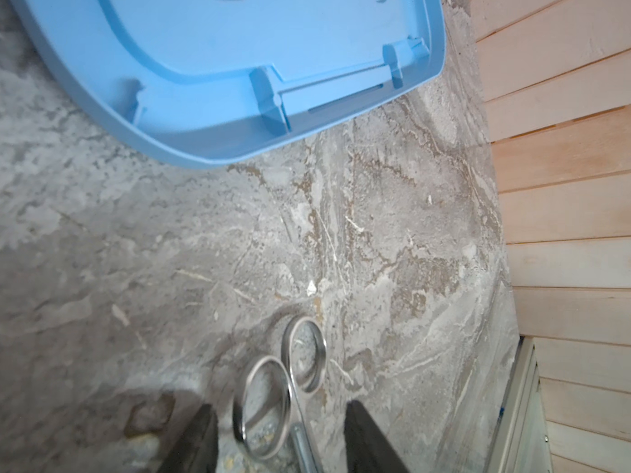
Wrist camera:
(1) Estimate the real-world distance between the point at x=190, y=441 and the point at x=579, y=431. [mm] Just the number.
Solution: 657
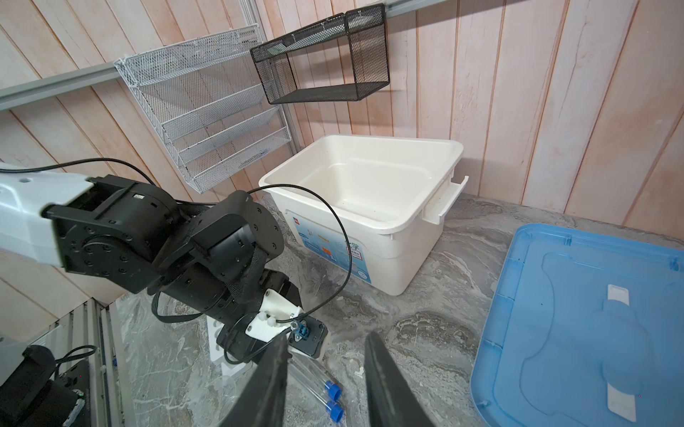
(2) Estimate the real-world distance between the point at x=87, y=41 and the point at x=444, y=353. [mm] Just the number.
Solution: 880
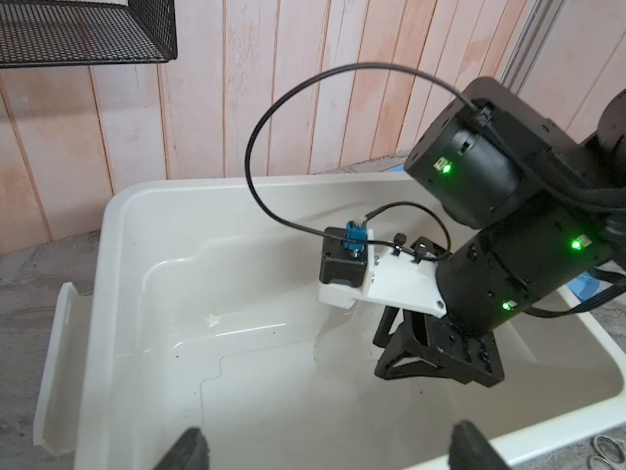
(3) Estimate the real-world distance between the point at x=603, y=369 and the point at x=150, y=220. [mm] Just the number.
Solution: 339
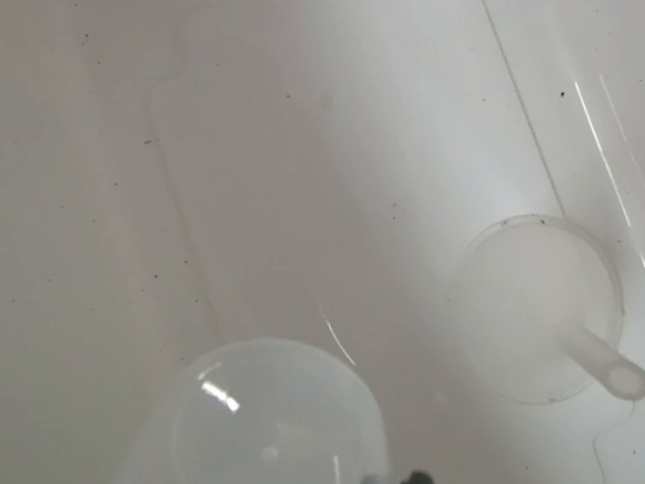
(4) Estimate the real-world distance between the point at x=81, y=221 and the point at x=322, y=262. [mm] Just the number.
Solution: 94
